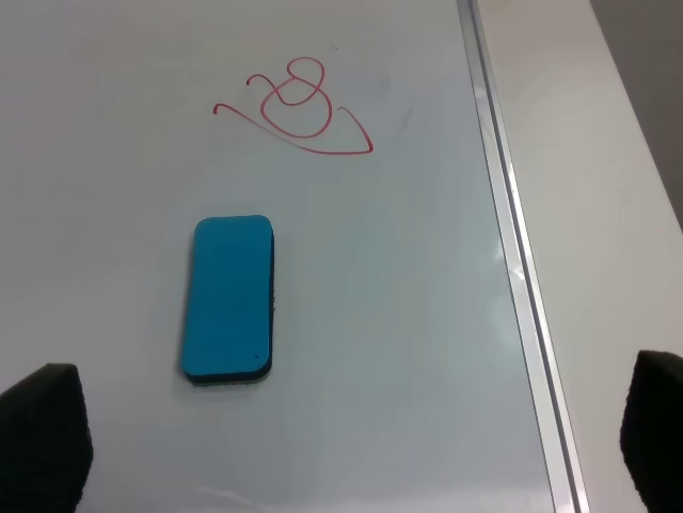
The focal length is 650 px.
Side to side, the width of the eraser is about 6.0 cm.
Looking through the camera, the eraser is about 45.0 cm away.
